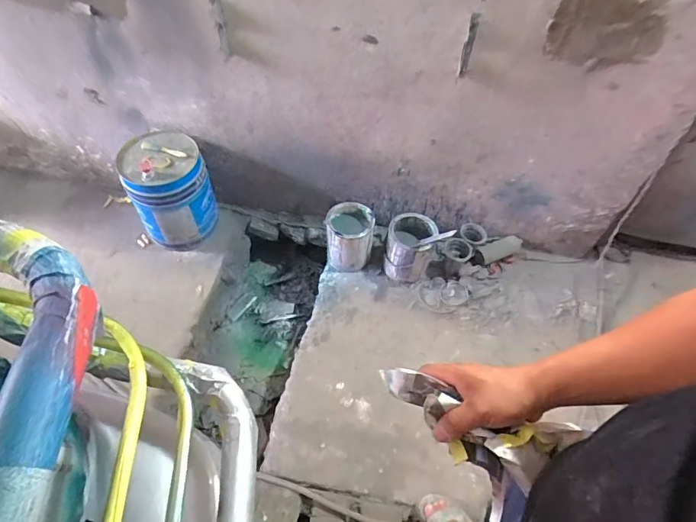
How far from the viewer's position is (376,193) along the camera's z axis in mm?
1730

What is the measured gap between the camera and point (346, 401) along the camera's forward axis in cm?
136.3

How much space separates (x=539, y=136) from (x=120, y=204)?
1.65 metres

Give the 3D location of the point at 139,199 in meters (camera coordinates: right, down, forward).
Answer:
(-0.726, -0.214, 1.510)

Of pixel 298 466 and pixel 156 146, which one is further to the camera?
pixel 156 146

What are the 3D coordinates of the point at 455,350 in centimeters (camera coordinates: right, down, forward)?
(37.5, 31.2, 151.0)

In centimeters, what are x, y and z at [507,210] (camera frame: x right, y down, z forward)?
(63.2, -20.1, 171.6)

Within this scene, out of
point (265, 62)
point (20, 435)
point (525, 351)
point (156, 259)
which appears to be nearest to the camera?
point (20, 435)

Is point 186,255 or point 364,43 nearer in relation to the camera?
point 364,43

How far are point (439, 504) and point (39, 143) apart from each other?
6.682 ft

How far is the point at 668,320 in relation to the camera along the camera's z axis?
386mm

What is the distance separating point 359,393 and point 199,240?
2.888ft

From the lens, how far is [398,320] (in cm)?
159.3

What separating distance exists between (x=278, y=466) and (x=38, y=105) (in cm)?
157.0

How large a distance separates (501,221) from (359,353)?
816 millimetres

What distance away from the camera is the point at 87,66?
1.45m

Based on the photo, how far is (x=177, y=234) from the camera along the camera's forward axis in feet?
5.44

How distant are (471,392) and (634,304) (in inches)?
63.07

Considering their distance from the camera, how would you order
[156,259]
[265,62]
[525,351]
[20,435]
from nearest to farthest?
[20,435] < [265,62] < [525,351] < [156,259]

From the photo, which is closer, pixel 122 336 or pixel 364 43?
pixel 122 336

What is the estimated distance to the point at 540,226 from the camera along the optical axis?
69.81 inches

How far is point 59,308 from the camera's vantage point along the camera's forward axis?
29.3cm

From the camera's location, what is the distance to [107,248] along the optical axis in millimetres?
1650
